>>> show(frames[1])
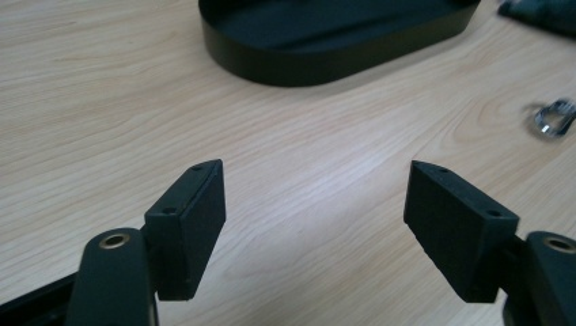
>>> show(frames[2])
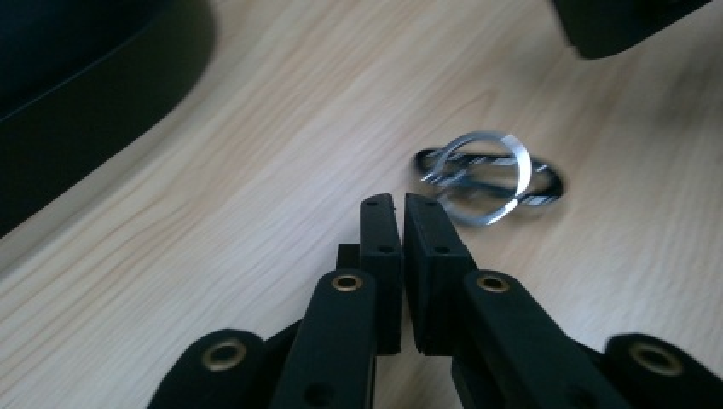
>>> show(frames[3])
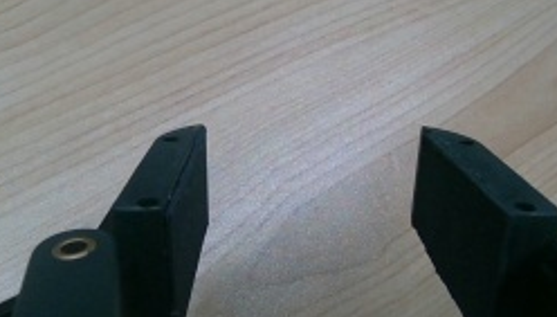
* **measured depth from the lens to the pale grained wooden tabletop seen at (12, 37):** 15.9 centimetres
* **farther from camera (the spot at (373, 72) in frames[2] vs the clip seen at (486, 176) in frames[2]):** The spot at (373, 72) in frames[2]
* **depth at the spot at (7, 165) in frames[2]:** 10.8 centimetres
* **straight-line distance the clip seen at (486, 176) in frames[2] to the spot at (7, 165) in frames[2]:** 14.7 centimetres
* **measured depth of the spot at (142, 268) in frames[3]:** 7.3 centimetres
